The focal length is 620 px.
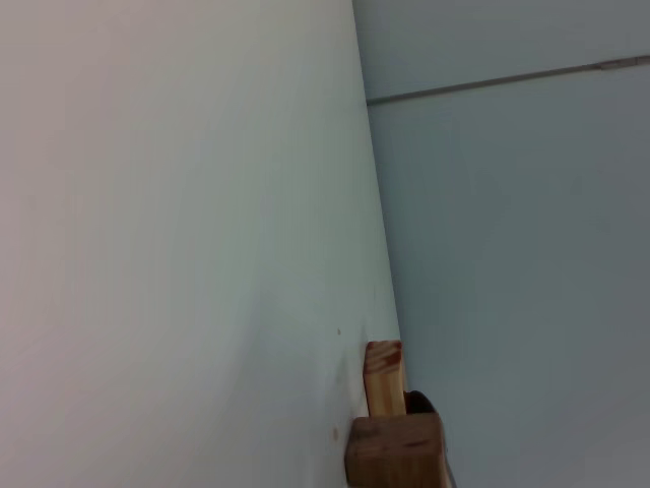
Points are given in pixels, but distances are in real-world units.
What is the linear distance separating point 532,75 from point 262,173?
359 millimetres

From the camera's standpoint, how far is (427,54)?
45.2 cm

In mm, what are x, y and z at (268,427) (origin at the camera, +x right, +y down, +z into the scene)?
(-10, 36, 124)

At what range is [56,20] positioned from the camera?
67 millimetres

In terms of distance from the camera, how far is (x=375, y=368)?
0.266m

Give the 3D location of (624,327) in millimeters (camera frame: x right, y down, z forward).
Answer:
(236, 63, 482)

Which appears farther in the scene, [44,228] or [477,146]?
[477,146]

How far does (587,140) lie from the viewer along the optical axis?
0.449 m

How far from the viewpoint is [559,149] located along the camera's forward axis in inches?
17.91

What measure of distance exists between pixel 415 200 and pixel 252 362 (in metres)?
0.384

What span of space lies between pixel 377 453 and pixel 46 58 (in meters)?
0.165

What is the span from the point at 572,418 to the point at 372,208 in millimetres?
260

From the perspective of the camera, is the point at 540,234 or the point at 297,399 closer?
the point at 297,399

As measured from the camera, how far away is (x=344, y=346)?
0.229m

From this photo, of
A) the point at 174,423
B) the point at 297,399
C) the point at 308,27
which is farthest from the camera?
the point at 308,27

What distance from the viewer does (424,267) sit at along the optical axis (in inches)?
19.80

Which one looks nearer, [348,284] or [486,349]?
[348,284]

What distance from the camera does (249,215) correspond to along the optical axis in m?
0.129

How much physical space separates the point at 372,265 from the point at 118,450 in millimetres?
304

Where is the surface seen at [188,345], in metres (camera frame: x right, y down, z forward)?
(-0.019, 0.014, 0.090)

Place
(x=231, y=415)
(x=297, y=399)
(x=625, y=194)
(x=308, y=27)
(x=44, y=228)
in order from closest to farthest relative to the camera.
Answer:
(x=44, y=228)
(x=231, y=415)
(x=297, y=399)
(x=308, y=27)
(x=625, y=194)

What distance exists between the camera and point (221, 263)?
10.9cm

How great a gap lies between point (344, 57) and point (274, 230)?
23.3 cm
